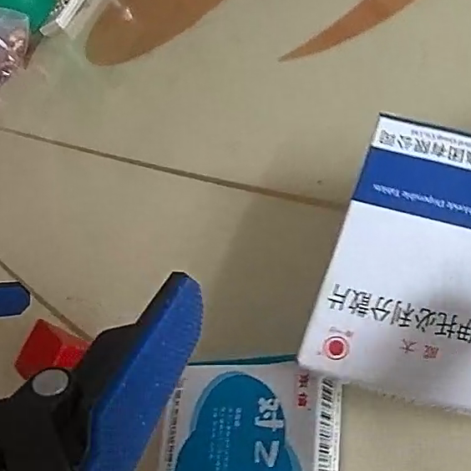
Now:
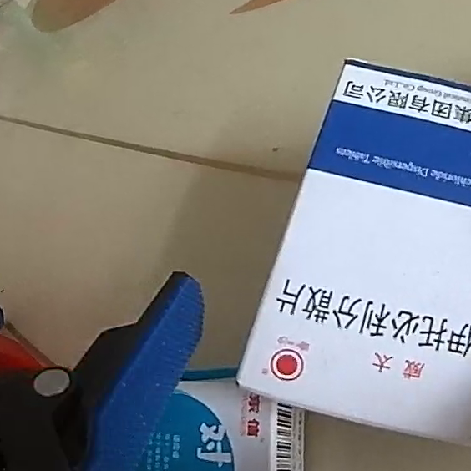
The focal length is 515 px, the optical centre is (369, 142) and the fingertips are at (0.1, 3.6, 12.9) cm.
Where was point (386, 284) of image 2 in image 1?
[411, 288]
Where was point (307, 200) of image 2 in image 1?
[351, 225]
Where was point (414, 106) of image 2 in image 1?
[434, 152]
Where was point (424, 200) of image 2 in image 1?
[441, 225]
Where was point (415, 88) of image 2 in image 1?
[435, 137]
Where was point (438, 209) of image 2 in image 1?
[452, 232]
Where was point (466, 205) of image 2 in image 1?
out of view
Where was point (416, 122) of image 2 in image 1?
[436, 164]
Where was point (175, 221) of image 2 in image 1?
[233, 238]
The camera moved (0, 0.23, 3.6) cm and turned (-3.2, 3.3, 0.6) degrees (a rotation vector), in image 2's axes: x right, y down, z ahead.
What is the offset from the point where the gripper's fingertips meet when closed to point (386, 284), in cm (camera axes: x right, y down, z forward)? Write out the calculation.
Same point in image 1: (411, 288)
Lens distortion: small
Without the rotation = (411, 288) rotated by (3.2, -3.3, -0.6) degrees = (382, 257)
Parallax in y = 257 − 284 = -27 px
Pixels from centre = 257 − 142 = 115 px
Depth = (focal length × move down − pixels from centre × move ahead) / parallax = (515 × 0.23 − 115 × 3.6) / (-27) = (118.45 − 414) / (-27) = -295.55 / (-27) = 10.9 cm
Right of the camera = (x − centre x) × depth / focal length = (386 − 369) × 10.9 / 515 = 0.4 cm
Down from the camera = (y − centre y) × depth / focal length = (284 − 142) × 10.9 / 515 = 3.0 cm
Offset = (right, down, depth) − fingertips = (0.4, 3.0, 10.9) − (0.1, 3.6, 12.9) = (0.3, -0.6, -2.0) cm
Would closing now pinch that exact spot? maybe
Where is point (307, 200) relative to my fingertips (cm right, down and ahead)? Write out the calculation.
Same point in image 1: (351, 225)
Lens distortion: small
Without the rotation = (351, 225) rotated by (3.2, -3.3, -0.6) degrees = (322, 196)
Parallax in x = 322 − 307 = 15 px
Pixels from centre = 322 − 369 = -47 px
Depth = (focal length × move right − pixels from centre × move ahead) / parallax = (515 × 0 − (-47) × 3.6) / 15 = (0 − (-169.2)) / 15 = 169.2 / 15 = 11.3 cm
Right of the camera = (x − centre x) × depth / focal length = (307 − 369) × 11.3 / 515 = -1.4 cm
Down from the camera = (y − centre y) × depth / focal length = (200 − 142) × 11.3 / 515 = 1.3 cm
Offset = (right, down, depth) − fingertips = (-1.4, 1.3, 11.3) − (0.1, 3.6, 12.9) = (-1.5, -2.3, -1.6) cm
Would closing now pinch that exact spot? no
